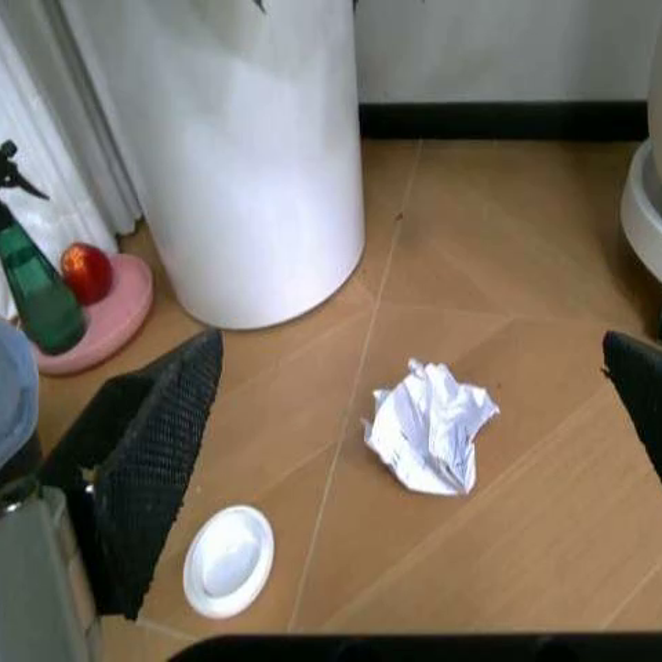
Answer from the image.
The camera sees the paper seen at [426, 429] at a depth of 0.49 m.
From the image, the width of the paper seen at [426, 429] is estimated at 0.12 m.
